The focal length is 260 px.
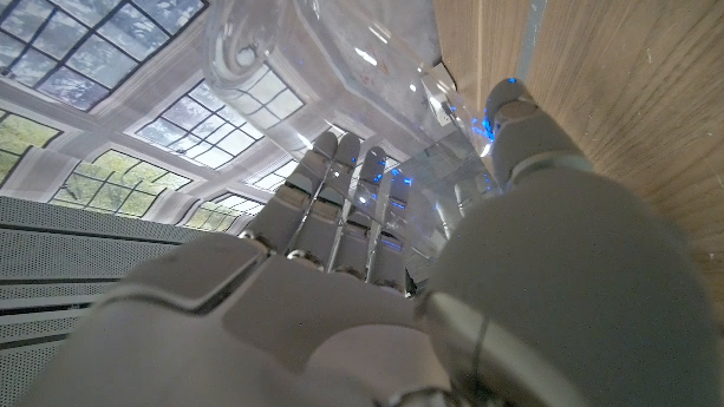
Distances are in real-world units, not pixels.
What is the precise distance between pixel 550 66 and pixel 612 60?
75 millimetres

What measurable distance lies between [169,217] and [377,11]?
2.332ft

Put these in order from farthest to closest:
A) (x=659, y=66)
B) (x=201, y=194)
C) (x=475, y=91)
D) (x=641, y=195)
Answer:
(x=201, y=194) → (x=475, y=91) → (x=641, y=195) → (x=659, y=66)

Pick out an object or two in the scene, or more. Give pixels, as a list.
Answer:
- see-through bottle (325,53)

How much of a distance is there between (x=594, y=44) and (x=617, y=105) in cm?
4.7

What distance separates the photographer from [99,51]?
0.352m

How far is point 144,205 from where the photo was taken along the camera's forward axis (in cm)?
66.2

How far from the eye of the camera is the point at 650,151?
196mm

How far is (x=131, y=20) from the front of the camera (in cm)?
33.7

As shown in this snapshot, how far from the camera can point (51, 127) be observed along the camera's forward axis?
1.393 feet

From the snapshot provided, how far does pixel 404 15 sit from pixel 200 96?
0.390 metres

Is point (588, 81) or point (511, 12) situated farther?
point (511, 12)

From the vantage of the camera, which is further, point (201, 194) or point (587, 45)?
point (201, 194)

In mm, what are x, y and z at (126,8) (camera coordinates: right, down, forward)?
(-284, -218, 326)

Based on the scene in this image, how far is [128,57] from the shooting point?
0.368m

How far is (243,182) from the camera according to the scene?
27.79 inches

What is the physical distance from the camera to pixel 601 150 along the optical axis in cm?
24.5

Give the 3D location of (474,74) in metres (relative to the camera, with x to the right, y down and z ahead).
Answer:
(0.202, -0.213, 0.476)
